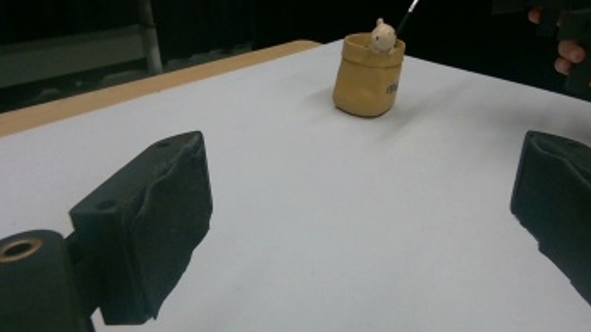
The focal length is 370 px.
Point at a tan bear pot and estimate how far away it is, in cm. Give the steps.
Position in the image: (368, 70)
Opposite edges: (339, 69), (398, 81)
Span in the image = √((398 - 339)² + (81 - 69)²) = 60 px
Physical span ≈ 6.8 cm
Depth = focal length × physical span / span in the image = 370 × 6.8 / 60 = 41.9 cm
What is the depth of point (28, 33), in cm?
156.3
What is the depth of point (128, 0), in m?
1.78
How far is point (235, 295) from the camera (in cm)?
21.5
